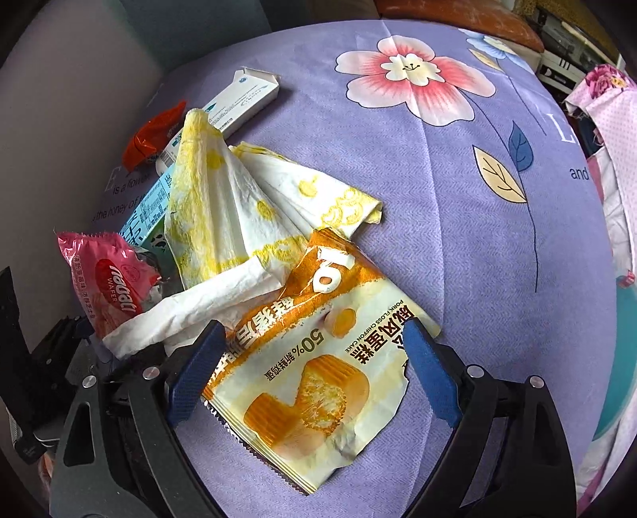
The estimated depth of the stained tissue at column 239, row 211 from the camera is 13.2 centimetres.
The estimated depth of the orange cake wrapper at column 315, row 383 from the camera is 11.0 centimetres.
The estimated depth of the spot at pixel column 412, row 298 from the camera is 13.0 centimetres.
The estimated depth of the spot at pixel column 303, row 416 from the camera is 10.7 centimetres.
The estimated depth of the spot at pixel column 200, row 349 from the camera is 8.4 centimetres.
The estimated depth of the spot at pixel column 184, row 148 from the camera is 12.6 centimetres.
